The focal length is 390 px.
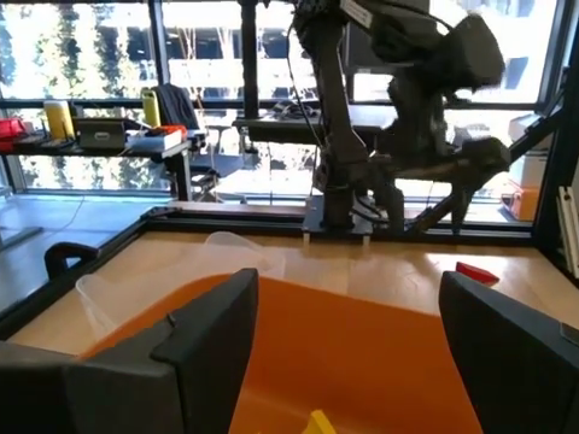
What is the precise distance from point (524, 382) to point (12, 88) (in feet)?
14.64

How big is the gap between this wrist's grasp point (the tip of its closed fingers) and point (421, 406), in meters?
0.25

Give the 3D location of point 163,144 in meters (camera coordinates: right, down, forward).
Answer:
(-0.654, -0.381, 2.074)

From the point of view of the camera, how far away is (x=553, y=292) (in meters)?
0.55

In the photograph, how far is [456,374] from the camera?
28.9cm

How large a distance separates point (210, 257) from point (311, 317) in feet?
0.99

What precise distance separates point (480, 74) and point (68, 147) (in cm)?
216.8

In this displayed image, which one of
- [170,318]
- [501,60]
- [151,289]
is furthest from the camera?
[151,289]

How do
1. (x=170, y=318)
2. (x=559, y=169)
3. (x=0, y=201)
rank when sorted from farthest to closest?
(x=0, y=201), (x=559, y=169), (x=170, y=318)

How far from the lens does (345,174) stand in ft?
2.17

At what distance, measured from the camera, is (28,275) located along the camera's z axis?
2430mm

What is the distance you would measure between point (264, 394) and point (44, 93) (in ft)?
13.27

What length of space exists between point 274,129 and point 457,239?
2.244 ft

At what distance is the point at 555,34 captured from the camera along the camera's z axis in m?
2.98

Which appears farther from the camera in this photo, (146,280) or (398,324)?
(146,280)

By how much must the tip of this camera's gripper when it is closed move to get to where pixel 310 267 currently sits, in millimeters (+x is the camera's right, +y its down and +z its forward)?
(19, 62, 529)

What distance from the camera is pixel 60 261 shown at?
0.63m

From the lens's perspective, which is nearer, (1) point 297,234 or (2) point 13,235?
(1) point 297,234

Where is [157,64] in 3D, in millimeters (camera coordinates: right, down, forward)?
(-1105, -1283, 3340)

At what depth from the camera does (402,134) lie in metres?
0.47

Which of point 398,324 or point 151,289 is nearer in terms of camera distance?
point 398,324

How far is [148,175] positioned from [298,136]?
8.856 ft

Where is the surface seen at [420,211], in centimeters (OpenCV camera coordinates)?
(26.2, -1.1, 76.7)

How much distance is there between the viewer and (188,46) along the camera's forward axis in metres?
3.29

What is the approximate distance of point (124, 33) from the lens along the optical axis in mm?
3296

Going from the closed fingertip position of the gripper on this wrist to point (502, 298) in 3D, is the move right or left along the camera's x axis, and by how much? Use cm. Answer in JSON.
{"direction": "right", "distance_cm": 3.0}

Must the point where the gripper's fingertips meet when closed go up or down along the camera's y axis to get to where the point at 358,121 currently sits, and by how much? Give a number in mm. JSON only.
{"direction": "up", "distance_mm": 189}
